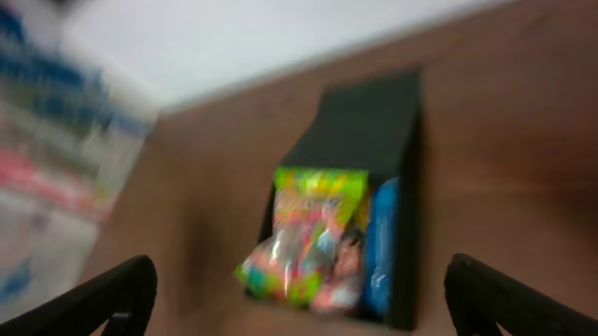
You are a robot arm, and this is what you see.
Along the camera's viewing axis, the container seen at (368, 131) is 18.1 inches out.
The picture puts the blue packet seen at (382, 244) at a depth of 13.8 inches.
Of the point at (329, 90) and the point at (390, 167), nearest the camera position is the point at (390, 167).
